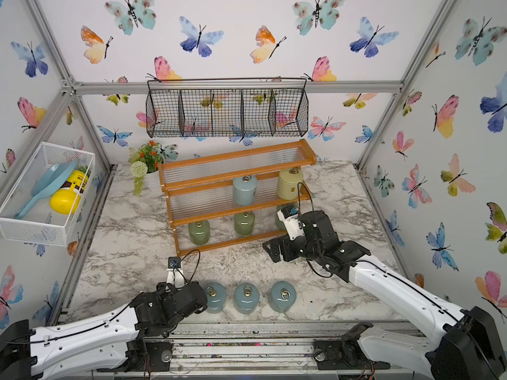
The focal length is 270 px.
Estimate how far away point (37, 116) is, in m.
0.825
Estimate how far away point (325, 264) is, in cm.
59.9
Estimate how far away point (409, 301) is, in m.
0.469
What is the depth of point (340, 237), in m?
1.002
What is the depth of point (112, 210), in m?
1.089
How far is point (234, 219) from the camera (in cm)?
95.7
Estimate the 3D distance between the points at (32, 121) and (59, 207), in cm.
30.8
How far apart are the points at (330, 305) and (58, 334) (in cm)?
74.7
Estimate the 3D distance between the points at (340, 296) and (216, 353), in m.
0.430
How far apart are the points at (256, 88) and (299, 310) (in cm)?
75.3
